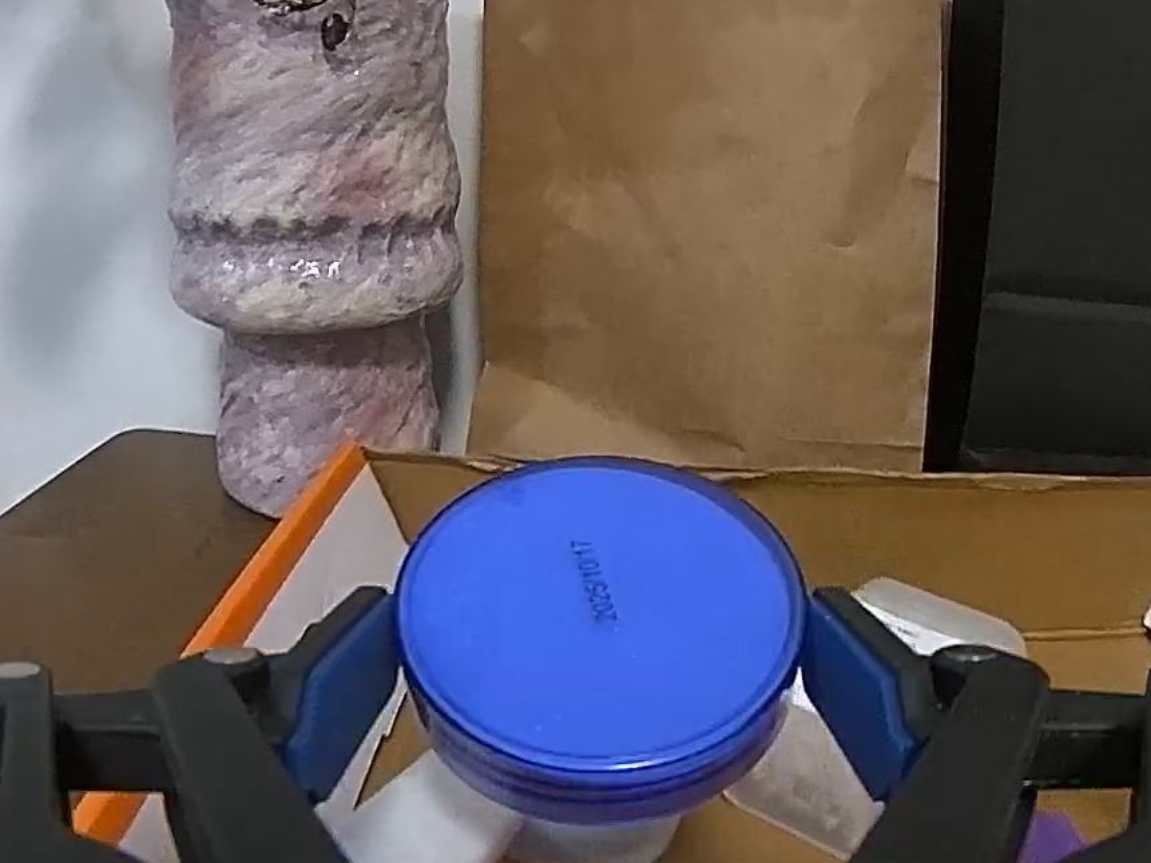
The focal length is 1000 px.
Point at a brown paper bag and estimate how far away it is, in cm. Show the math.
Location: (710, 114)
Edges: (483, 104), (939, 119)
Apparent span = sqrt((939 - 483)^2 + (119 - 104)^2) = 456 px
True span ≈ 20.2 cm
Depth = focal length * true span / apparent span = 1000 * 20.2 / 456 = 44.3 cm
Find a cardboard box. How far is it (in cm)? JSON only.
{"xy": [1118, 579], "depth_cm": 34.4}
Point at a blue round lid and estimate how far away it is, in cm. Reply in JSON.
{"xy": [606, 620], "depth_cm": 14.4}
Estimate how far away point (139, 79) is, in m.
0.502
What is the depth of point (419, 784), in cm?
18.5
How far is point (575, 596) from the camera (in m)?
0.148
